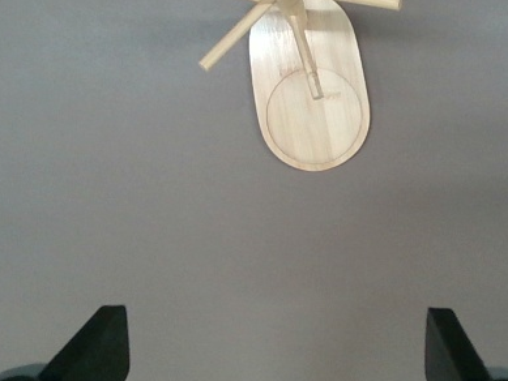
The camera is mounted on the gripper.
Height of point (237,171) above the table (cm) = 0.0
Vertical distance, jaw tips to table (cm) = 48.1
